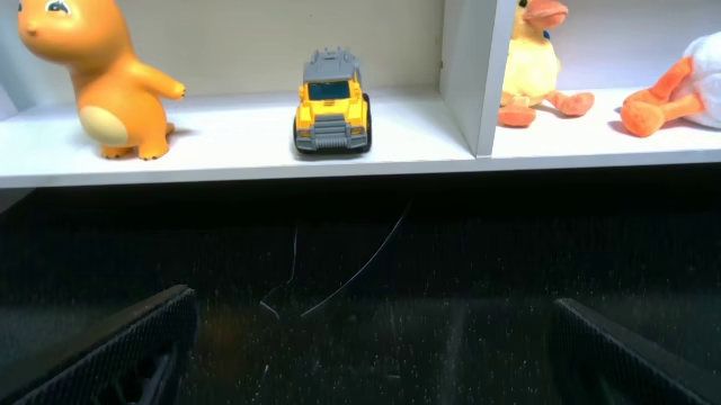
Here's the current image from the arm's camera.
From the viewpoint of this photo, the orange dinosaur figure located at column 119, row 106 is 28.7 centimetres away.
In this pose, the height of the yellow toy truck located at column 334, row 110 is 6.9 centimetres.
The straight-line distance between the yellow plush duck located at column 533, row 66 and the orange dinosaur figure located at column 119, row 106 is 35.2 centimetres.
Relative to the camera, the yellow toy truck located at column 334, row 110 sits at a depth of 27.7 centimetres.
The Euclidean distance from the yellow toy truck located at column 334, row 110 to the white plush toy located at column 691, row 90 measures 28.7 centimetres.
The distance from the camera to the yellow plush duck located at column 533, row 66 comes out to 32.6 centimetres.
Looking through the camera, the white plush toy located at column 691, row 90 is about 29.1 centimetres away.
